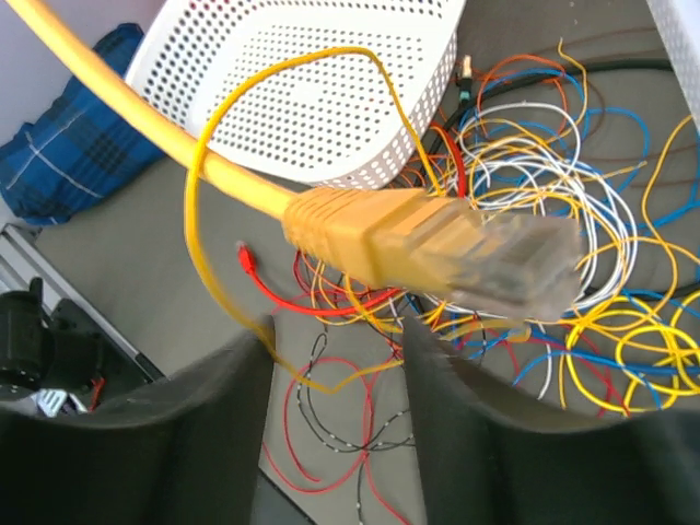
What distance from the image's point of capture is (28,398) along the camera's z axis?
509 mm

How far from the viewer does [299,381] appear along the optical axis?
387 millimetres

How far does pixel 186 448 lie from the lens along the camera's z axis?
0.062 m

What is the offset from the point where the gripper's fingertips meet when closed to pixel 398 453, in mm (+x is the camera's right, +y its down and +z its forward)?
(42, 128, 189)

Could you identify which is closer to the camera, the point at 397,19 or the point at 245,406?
the point at 245,406

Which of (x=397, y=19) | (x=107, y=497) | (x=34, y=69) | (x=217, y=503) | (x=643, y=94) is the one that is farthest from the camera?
(x=34, y=69)

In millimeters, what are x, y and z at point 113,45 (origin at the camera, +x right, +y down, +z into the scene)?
(-301, -281, 538)

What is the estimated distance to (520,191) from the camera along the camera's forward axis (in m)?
0.347

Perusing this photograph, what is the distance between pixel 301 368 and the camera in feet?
1.282

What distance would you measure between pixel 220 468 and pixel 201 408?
15 millimetres

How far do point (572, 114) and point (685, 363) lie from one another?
209mm

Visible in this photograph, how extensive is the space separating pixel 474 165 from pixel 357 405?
0.223 meters

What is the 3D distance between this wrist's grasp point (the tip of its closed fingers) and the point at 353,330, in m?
0.235

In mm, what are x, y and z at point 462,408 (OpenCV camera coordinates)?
(20, 25, 75)

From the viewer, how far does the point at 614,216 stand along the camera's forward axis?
12.48 inches

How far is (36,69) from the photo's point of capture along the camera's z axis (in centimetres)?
57.8

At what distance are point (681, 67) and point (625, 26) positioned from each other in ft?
0.304

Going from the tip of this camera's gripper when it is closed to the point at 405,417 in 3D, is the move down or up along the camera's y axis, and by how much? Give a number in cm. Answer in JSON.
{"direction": "down", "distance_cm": 10.1}

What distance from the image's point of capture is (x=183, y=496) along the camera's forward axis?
62 mm

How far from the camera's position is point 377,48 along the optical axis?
17.53 inches

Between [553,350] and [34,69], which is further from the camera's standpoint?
[34,69]

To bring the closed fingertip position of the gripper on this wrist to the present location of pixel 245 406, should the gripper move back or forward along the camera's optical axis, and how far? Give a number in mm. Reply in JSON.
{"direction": "back", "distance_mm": 51}

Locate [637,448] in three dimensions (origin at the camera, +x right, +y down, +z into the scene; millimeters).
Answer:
(24, 15, 35)

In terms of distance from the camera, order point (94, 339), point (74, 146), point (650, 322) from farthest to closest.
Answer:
1. point (74, 146)
2. point (94, 339)
3. point (650, 322)

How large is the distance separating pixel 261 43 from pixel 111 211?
0.288 metres

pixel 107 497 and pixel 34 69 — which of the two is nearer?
pixel 107 497

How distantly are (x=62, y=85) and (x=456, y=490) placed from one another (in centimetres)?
74.8
